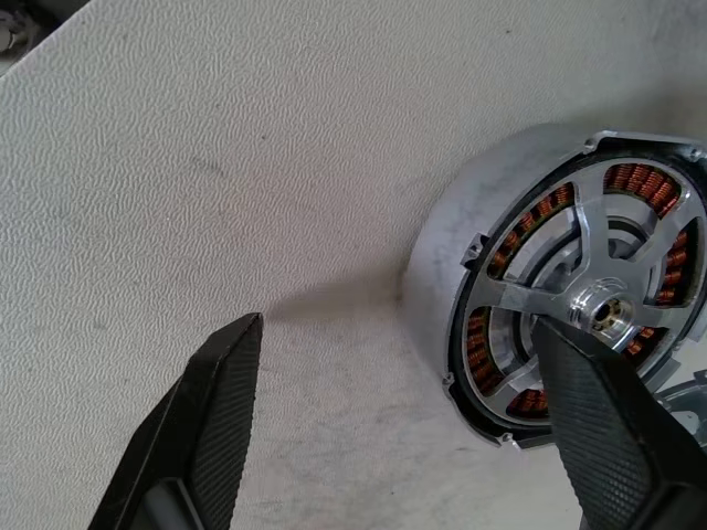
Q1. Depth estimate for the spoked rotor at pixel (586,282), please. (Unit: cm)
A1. Somewhere near 10.6 cm.

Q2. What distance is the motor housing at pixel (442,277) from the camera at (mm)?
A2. I'd estimate 102 mm.

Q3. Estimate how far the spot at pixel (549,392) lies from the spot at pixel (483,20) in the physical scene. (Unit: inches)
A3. Roughly 3.3 in.

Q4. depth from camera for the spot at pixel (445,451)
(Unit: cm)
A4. About 16.1 cm.

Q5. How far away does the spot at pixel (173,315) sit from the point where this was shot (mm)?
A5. It's about 99 mm away.

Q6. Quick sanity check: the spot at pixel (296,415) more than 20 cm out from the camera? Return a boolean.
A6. False

